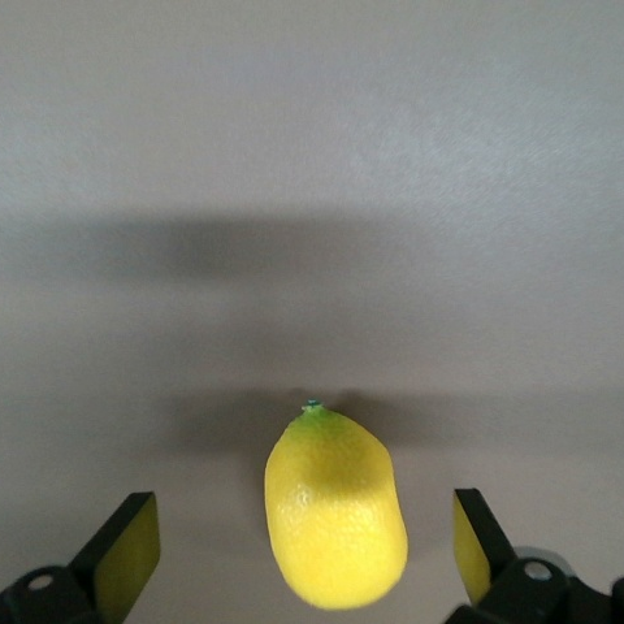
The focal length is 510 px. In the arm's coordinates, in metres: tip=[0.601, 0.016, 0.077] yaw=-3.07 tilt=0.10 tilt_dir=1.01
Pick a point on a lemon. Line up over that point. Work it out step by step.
Lemon: at (334, 520)
Going straight down, the gripper lands at: (321, 426)
Error right in the image ~ 0.006 m
Error up in the image ~ -0.029 m
Image right, in the arm's axes = (cos(yaw), sin(yaw)) = (cos(-3.07), sin(-3.07)) = (-0.997, -0.072)
Image up, in the arm's axes = (-sin(yaw), cos(yaw)) = (0.072, -0.997)
Move = error right * image right + error up * image up = 0.006 * (-0.997, -0.072) + (-0.029) * (0.072, -0.997) = (-0.008, 0.028) m
Goal = tip + move = (0.601, 0.016) + (-0.008, 0.028) = (0.593, 0.044) m
Distance to move = sqrt((-0.008)**2 + 0.028**2) = 0.029 m
Already lined up (within 0.02 m)? 0.029 >= 0.02, so no
